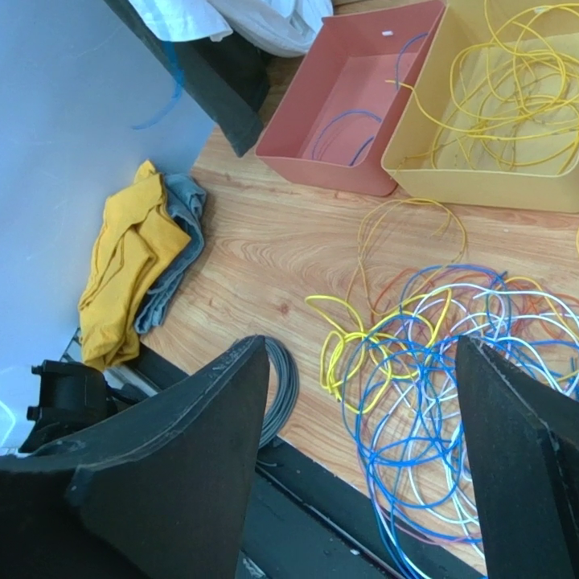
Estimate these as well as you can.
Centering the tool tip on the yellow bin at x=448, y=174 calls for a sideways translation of 3 inches to the right.
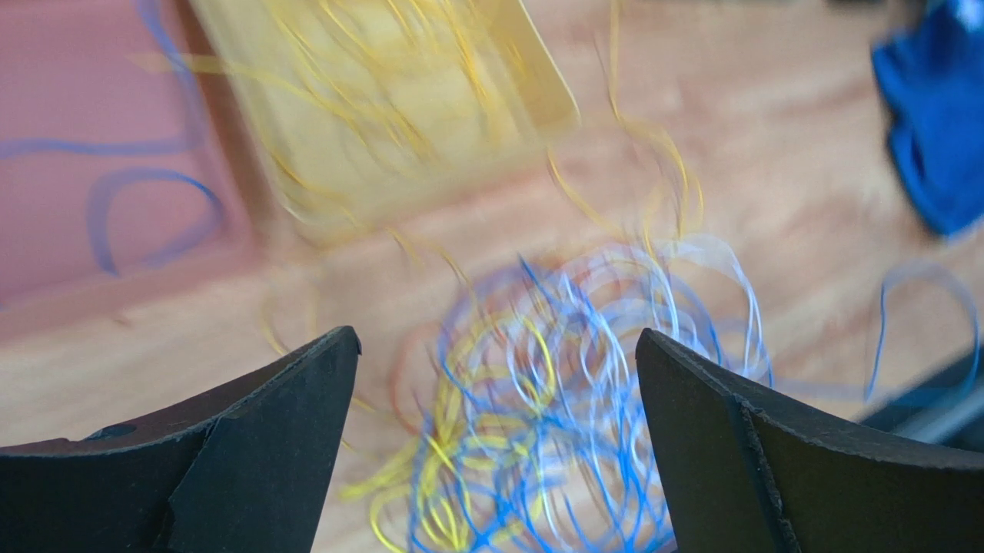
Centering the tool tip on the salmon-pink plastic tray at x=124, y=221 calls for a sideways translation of 8 inches to the left.
